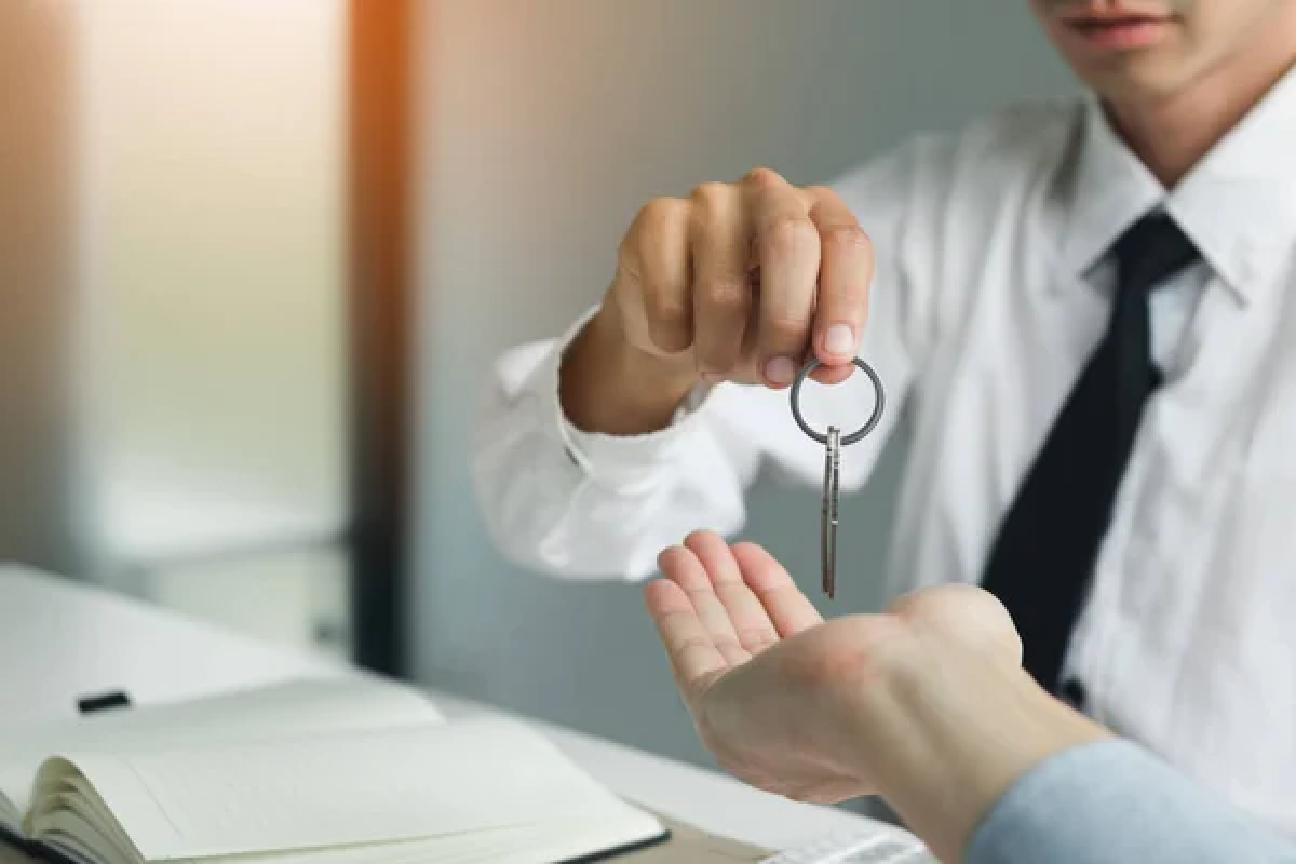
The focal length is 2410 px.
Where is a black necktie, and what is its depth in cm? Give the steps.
Location: (1083, 461)
Endpoints: (1027, 668), (1161, 214)
Span in pixels = sqrt((1161 - 1027)^2 + (668 - 214)^2) = 473 px
True span ≈ 24.4 cm
Distance = focal length * true span / span in pixels = 2410 * 24.4 / 473 = 124.3 cm
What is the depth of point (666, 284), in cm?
97.4
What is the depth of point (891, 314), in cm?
137.5
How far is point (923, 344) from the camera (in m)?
1.36
